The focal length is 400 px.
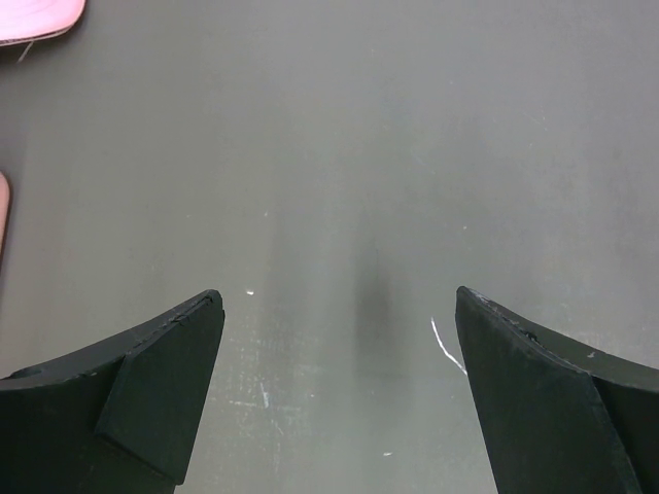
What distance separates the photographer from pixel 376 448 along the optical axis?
0.715ft

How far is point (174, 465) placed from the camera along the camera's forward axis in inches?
4.19

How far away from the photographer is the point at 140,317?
252 mm

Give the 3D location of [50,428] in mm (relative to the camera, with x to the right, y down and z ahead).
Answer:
(-44, 28, 62)

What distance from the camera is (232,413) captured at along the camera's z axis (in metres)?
0.233

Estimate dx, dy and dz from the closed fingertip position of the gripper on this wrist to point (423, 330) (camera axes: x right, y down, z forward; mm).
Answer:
(49, 27, 74)

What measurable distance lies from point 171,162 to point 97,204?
0.059 meters

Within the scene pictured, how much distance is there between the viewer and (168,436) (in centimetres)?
10.3

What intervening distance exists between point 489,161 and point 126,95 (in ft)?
0.813

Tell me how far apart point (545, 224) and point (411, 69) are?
0.404 ft

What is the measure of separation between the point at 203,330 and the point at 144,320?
14.7cm

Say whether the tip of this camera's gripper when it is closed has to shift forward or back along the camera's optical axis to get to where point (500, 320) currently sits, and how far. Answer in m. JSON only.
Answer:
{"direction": "back", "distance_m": 0.041}

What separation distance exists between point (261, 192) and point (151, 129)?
93 millimetres

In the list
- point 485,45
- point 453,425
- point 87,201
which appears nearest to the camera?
point 453,425

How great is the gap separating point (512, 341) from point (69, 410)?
0.310 ft

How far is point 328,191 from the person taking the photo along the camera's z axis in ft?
0.804

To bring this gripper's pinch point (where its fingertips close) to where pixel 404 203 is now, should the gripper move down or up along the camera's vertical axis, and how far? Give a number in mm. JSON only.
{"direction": "up", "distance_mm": 45}

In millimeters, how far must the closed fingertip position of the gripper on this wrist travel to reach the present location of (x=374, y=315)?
85

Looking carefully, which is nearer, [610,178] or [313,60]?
[610,178]

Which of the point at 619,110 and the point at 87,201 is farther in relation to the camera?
the point at 87,201

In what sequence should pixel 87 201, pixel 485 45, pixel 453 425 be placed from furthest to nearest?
pixel 87 201, pixel 485 45, pixel 453 425

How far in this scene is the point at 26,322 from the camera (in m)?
0.264

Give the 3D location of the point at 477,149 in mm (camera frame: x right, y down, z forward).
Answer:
(83, -57, 234)

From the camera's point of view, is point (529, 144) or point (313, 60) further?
point (313, 60)

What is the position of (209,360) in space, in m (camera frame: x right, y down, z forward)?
(-0.042, 0.038, 0.134)

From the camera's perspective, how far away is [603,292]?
0.694 feet

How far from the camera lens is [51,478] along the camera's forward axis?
0.218ft
